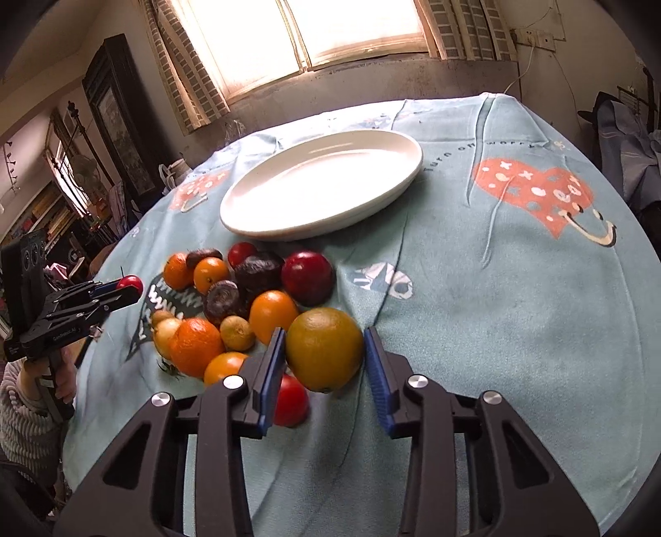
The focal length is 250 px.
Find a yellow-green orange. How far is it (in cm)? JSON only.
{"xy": [325, 349], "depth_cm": 10.7}
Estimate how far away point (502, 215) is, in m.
0.172
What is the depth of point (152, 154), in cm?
123.1
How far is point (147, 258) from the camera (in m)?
0.349
